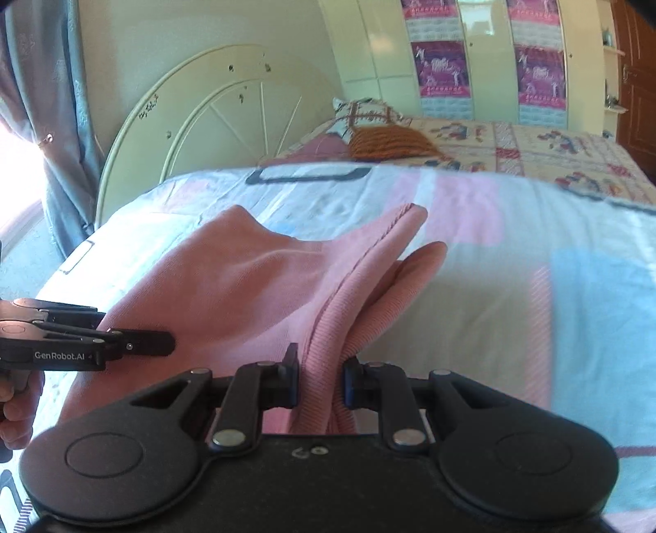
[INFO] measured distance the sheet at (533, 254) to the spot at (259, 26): 70.3 inches
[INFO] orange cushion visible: Yes
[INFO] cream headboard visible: Yes
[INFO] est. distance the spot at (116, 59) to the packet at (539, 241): No packet in view
